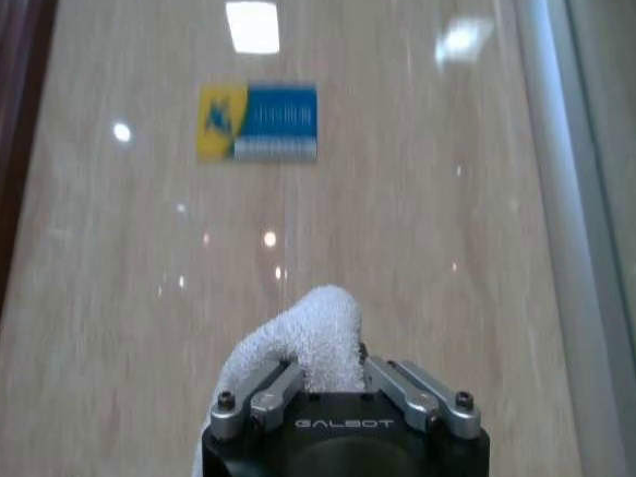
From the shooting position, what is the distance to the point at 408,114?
39.2 cm

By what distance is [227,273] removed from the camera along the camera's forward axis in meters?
0.350

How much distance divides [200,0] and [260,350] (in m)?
0.376

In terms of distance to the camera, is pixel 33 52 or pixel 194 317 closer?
pixel 194 317

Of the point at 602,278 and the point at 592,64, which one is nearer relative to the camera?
the point at 602,278

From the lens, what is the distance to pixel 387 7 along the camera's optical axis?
1.393 feet

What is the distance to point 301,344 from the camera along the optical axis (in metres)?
0.172

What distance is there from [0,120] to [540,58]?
23.00 inches

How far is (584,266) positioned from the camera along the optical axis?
0.336m

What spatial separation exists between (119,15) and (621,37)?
56.5cm

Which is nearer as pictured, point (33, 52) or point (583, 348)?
point (583, 348)

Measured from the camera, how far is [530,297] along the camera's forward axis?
35.2 centimetres

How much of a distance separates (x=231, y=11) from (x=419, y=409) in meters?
0.410

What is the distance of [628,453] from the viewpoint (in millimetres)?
296

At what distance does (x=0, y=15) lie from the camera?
37.4cm

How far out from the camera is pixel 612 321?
1.043 ft

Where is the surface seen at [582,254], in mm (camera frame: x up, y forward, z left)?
(-12, 339, -255)

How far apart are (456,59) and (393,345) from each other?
260 mm

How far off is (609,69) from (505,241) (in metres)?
0.177

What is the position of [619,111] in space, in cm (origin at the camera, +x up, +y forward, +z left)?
(9.8, 36.0, -31.0)

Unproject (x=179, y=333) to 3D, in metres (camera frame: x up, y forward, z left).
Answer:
(-0.069, 0.337, 0.134)
